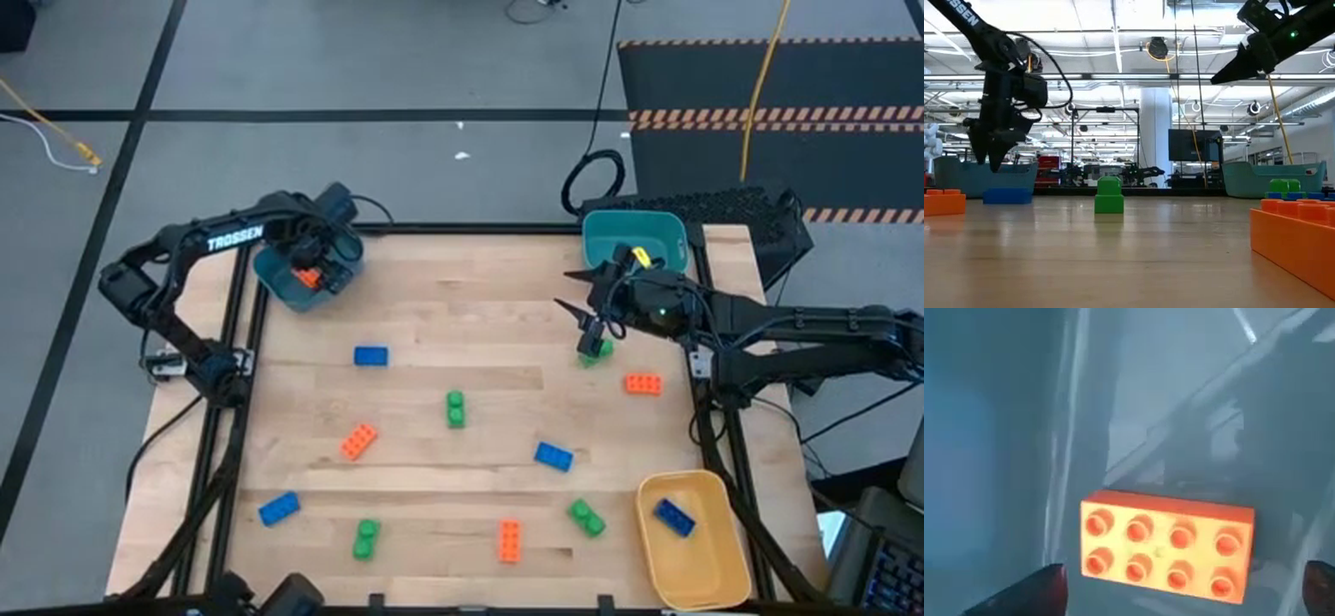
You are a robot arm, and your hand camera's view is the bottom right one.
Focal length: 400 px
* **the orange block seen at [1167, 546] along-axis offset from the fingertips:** 2.7 centimeters.
